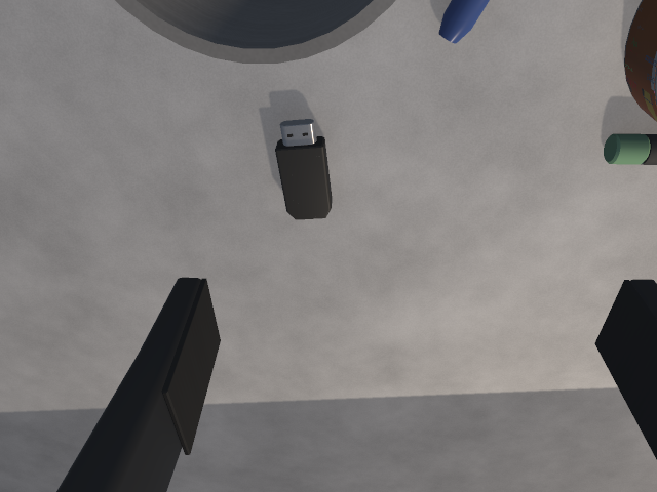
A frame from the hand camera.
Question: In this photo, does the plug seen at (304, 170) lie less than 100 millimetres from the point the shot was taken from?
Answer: No

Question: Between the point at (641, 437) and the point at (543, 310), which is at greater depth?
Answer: The point at (641, 437) is further away.

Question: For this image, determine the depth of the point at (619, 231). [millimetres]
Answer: The point at (619, 231) sits about 252 millimetres away.

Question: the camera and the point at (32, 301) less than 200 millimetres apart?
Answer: No

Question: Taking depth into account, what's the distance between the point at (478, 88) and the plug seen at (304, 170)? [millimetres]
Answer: approx 85 millimetres

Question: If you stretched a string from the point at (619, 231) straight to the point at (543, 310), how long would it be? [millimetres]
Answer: Just about 63 millimetres.

